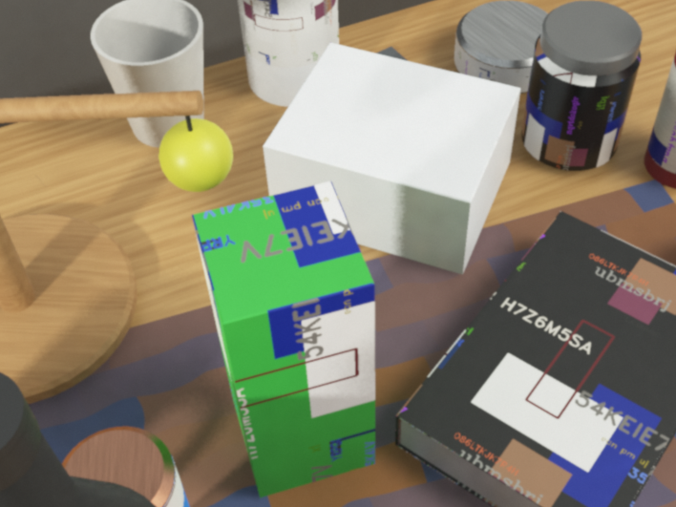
The straight-line distance between the box at (294, 333) and the ball at (196, 156) is 0.12m.
Of the ball at (196, 156) and the cup at (150, 41), the more distant from the viewpoint is the cup.
The actual distance between the cup at (150, 41) and the jar at (580, 84) is close to 0.33m.
The camera is separated from point (315, 362) by 0.47m.
The box at (294, 333) sits 0.45m from the camera.
